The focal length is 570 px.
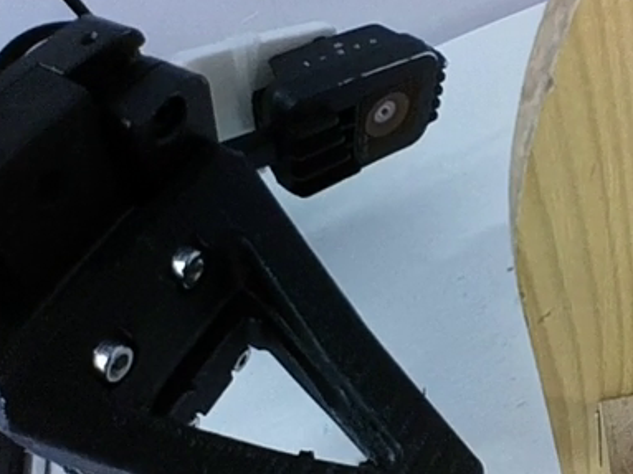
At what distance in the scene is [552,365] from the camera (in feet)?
0.30

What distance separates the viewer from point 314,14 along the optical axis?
41.0cm

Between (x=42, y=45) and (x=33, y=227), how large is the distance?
3.4 centimetres

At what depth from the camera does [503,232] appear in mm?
269

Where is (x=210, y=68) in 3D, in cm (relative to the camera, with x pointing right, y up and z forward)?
(-2.8, 4.3, 14.1)

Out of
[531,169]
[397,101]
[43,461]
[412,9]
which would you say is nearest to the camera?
[531,169]

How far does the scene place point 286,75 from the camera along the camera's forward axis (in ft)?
0.47

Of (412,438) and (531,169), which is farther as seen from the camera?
(412,438)

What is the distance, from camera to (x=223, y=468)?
3.22 inches

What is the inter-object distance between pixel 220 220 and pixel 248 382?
18.6 centimetres

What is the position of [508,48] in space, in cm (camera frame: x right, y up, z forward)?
(13.7, 14.0, 38.5)

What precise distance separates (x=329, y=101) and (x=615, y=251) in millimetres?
91

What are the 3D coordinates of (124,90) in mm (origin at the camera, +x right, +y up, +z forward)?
(-34, 26, 95)

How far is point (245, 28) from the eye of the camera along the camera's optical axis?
40.9 cm

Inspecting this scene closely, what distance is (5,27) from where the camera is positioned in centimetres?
36.8

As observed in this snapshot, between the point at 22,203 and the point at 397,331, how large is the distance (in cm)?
19.7

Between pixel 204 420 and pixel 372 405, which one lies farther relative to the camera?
pixel 204 420

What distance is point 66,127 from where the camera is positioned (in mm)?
86

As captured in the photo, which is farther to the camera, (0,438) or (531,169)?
(0,438)

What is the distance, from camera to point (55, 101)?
86 millimetres

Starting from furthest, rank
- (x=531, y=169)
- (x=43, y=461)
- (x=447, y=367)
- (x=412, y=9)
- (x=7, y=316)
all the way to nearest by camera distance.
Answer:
(x=412, y=9) → (x=43, y=461) → (x=447, y=367) → (x=7, y=316) → (x=531, y=169)

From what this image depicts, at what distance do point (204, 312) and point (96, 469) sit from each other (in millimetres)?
36

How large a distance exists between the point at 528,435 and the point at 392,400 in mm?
129
